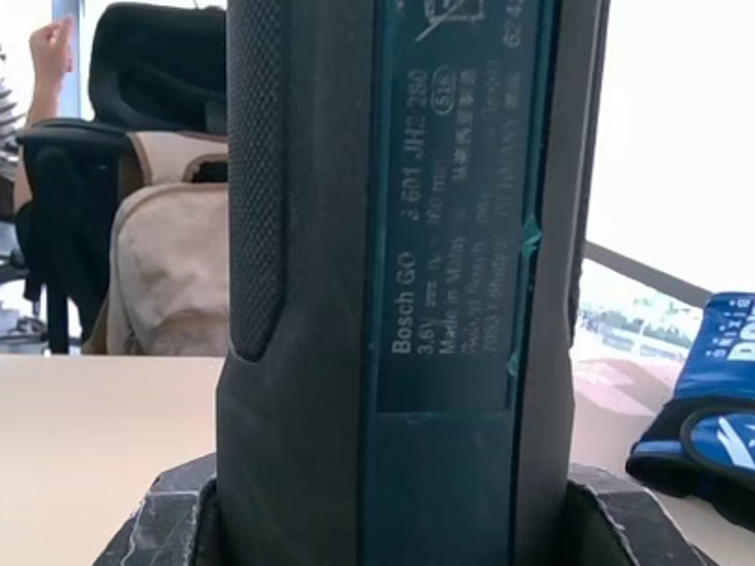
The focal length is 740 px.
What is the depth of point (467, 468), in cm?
6.6
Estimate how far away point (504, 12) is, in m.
0.057
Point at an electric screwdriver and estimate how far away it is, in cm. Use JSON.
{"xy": [413, 110], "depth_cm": 5.8}
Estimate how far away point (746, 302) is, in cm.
61.5
